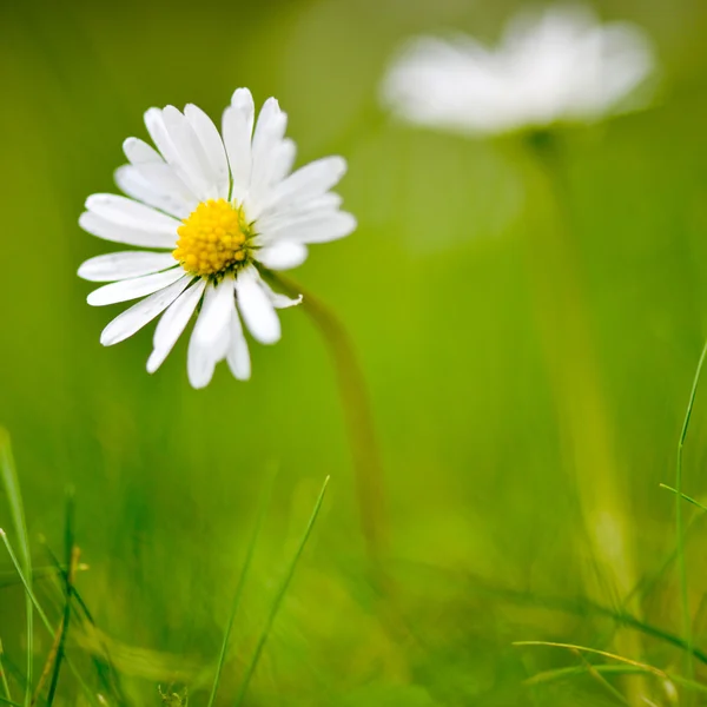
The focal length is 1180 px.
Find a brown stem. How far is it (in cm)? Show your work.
Position in the image: (352, 422)
Opposite edges: (289, 278), (383, 587)
Span in the image = sqrt((383 - 289)^2 + (587 - 278)^2) = 323 px
Physical span ≈ 2.8 cm
Depth = focal length * physical span / span in the image = 1180 * 2.8 / 323 = 10.2 cm
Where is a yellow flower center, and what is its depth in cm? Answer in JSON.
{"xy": [212, 238], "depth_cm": 9.0}
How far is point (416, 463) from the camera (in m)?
0.146
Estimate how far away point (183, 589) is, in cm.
10.2
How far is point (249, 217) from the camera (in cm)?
9.1
